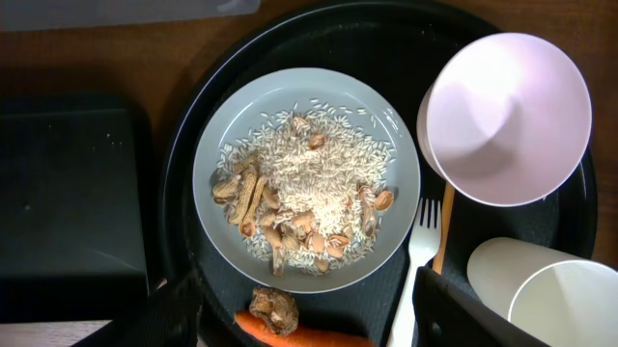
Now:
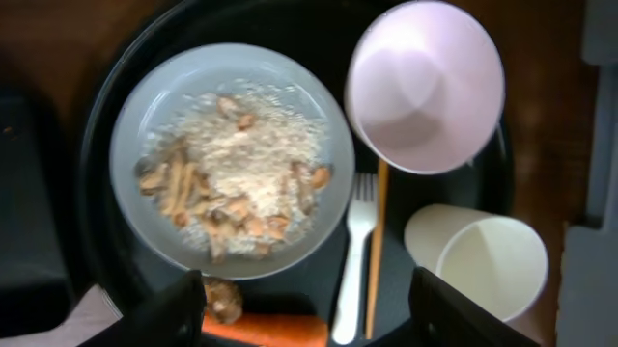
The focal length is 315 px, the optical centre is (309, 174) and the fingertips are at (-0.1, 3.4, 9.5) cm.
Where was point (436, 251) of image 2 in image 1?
[505, 294]
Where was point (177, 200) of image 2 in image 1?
[246, 210]
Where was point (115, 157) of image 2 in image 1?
[196, 166]
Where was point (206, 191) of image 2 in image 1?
[274, 204]
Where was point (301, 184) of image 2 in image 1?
[365, 205]
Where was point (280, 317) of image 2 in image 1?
[333, 335]
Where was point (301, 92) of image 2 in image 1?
[371, 115]
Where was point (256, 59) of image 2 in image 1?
[331, 82]
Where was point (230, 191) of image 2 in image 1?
[297, 206]
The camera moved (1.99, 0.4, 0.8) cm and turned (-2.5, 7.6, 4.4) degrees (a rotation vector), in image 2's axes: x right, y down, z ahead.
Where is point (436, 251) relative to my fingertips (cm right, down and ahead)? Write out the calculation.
Match in image 1: (505, 294)
Lens distortion: small, but there's too little parallax to triangulate reliably
Depth ≈ 22.1 cm
Right of the camera = (x − centre x) × depth ÷ focal length = (436 − 309) × 22.1 ÷ 315 = 8.9 cm
Down from the camera = (y − centre y) × depth ÷ focal length = (251 − 174) × 22.1 ÷ 315 = 5.4 cm
From the fingertips = (right, down, depth) − fingertips = (8.9, 5.4, 22.1) − (-0.1, 3.4, 9.5) = (9.0, 2.0, 12.6) cm
Between the fingers? no
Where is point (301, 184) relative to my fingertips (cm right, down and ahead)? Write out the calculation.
Match in image 1: (365, 205)
Lens distortion: small
Without the rotation = (365, 205) rotated by (2.5, -7.6, -4.4) degrees = (324, 188)
Parallax in x = 324 − 301 = 23 px
Pixels from centre = 324 − 309 = 15 px
Depth = (focal length × move right − pixels from centre × move ahead) ÷ parallax = (315 × 1.99 − 15 × 0.8) ÷ 23 = (626.85 − 12) ÷ 23 = 614.85 ÷ 23 = 26.7 cm
Right of the camera = (x − centre x) × depth ÷ focal length = (301 − 309) × 26.7 ÷ 315 = -0.7 cm
Down from the camera = (y − centre y) × depth ÷ focal length = (184 − 174) × 26.7 ÷ 315 = 0.8 cm
From the fingertips = (right, down, depth) − fingertips = (-0.7, 0.8, 26.7) − (-0.1, 3.4, 9.5) = (-0.6, -2.6, 17.2) cm
Between the fingers? no
